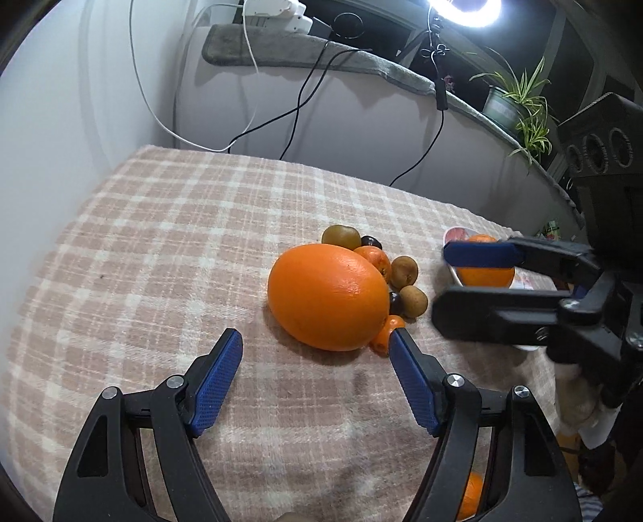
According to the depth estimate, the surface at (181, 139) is 14.6 inches from the camera.
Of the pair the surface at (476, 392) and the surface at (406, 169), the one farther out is the surface at (406, 169).
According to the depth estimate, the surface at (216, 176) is 9.9 inches from the camera.
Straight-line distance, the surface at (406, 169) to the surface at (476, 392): 20.9 inches.
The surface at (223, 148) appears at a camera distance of 16.8 inches.
